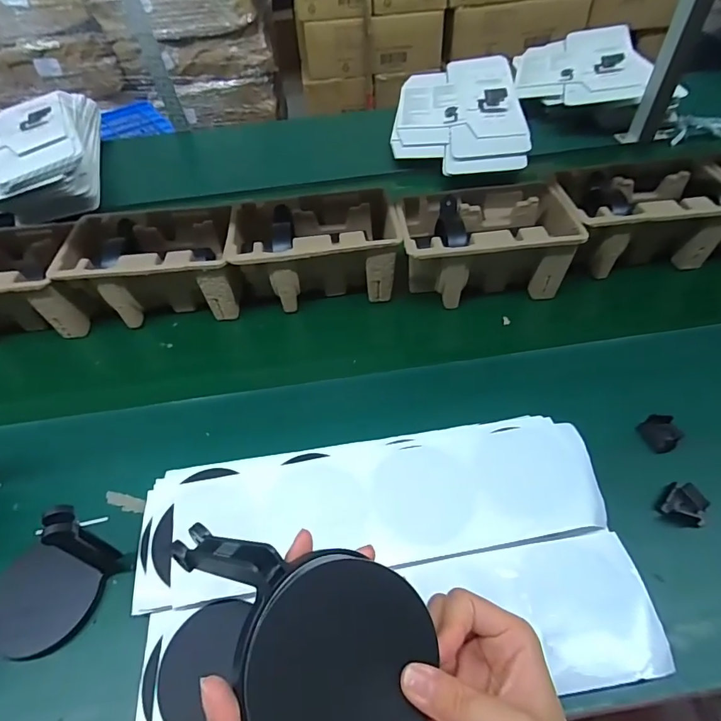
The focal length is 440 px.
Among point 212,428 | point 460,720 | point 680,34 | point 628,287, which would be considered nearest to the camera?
point 460,720

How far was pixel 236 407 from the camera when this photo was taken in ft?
1.697

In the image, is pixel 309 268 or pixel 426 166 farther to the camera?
pixel 426 166

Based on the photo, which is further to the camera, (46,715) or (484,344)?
(484,344)

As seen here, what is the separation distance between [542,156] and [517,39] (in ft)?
3.207

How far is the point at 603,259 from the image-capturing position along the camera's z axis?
0.625m

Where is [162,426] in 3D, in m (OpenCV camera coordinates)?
(-0.221, 0.073, 0.493)

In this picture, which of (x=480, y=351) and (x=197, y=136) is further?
(x=197, y=136)

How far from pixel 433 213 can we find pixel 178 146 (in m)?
0.785

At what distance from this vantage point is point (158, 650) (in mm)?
357

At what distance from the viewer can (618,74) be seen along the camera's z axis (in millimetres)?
999

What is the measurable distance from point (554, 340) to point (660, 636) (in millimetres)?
401

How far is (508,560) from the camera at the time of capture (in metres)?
0.400

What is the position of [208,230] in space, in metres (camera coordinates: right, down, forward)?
(-0.215, -0.184, 0.625)

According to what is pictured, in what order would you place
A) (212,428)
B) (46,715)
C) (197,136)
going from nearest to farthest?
(46,715)
(212,428)
(197,136)

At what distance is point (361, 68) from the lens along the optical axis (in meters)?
1.637

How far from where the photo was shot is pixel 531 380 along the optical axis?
24.19 inches

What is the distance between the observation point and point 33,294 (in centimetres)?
56.8

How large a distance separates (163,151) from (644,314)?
109.4cm

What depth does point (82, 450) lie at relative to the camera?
47.9 cm

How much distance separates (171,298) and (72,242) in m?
0.142

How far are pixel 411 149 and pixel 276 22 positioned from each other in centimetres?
198.5

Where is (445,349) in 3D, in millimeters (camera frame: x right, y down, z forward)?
(129, -17, 673)
